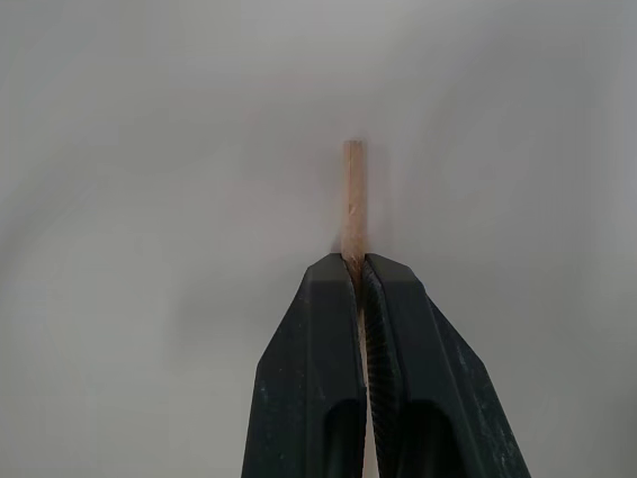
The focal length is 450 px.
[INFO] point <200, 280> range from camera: 10.3 centimetres
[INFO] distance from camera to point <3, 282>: 10.5 centimetres
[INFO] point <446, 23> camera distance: 10.2 centimetres
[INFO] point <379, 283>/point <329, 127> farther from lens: Point <329, 127>
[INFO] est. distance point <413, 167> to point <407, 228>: 1.4 centimetres
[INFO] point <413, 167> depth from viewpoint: 10.4 centimetres
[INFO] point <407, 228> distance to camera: 10.5 centimetres
